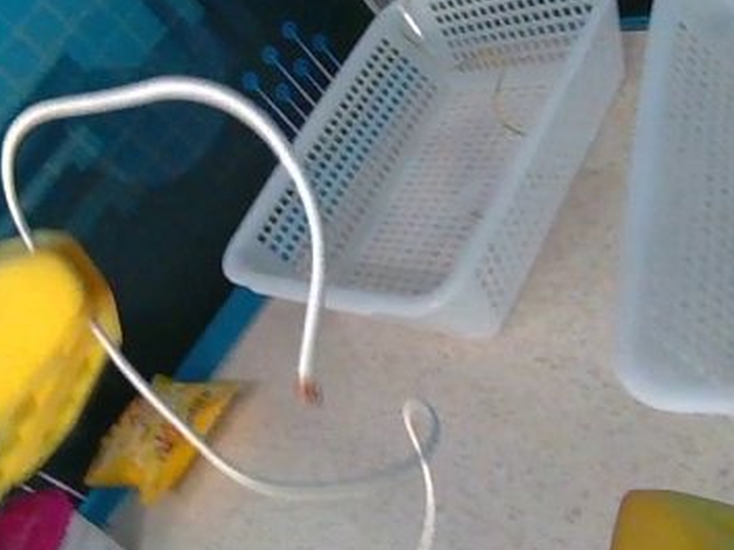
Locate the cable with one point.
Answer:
(316,241)

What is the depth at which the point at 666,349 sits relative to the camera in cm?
44.1

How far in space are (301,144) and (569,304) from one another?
0.932 feet

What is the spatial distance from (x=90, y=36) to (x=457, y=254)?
0.393 metres

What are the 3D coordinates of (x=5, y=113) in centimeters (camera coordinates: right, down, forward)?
(-32.5, -14.5, 69.1)

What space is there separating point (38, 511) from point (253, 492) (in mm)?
173

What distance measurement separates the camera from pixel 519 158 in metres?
0.558

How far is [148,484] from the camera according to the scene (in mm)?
684

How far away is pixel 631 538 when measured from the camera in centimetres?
9.5

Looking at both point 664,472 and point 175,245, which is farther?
point 175,245

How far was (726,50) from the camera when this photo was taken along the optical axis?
0.578 metres

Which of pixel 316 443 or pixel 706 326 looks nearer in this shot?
pixel 706 326

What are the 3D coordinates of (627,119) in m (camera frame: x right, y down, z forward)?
(0.207, -0.126, 0.673)

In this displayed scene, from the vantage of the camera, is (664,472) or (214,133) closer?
(664,472)

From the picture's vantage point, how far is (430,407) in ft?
2.027

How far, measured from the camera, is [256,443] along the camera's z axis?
702 millimetres

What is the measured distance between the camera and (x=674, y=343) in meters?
0.450

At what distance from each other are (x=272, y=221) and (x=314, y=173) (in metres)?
0.063
